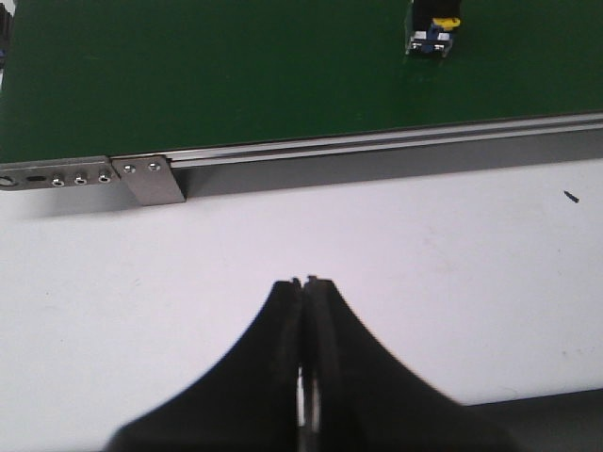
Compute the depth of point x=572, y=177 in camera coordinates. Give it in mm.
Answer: about 371 millimetres
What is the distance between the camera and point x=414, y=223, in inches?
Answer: about 13.9 inches
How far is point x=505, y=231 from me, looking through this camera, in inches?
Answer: about 13.8 inches
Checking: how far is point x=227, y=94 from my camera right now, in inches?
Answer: about 12.5 inches
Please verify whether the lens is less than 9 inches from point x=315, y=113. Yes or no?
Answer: no
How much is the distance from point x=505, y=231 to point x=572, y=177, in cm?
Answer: about 7.7 centimetres
